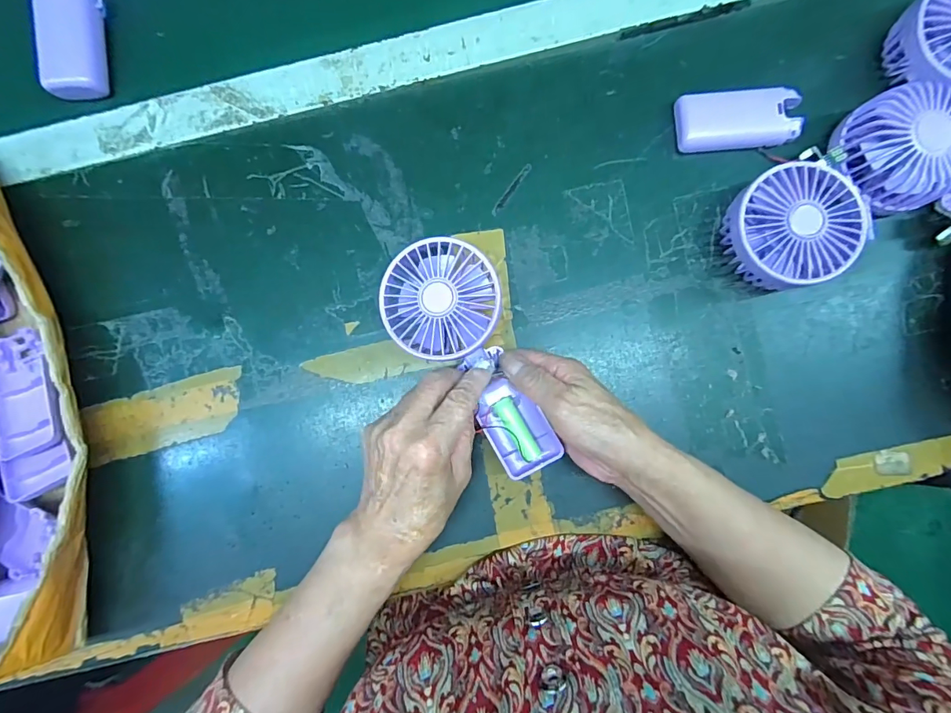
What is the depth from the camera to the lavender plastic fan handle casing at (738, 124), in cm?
34.7
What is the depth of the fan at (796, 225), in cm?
33.0
